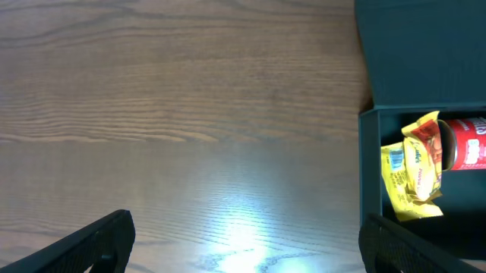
If a wipe transition reveals the image starting from the right edge, is the gripper revealed after or before the can at (463, 131)?
A) before B) after
B) after
Does the can at (463, 131) appear somewhere other than right of the photo's centre?
A) yes B) no
B) no
